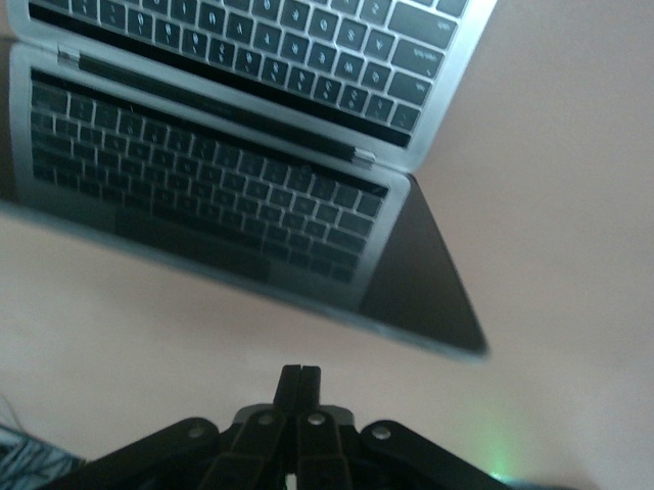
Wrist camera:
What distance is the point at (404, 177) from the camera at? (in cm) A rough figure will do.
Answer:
30
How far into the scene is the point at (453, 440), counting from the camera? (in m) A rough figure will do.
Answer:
0.46
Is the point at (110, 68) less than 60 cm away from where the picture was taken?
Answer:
yes
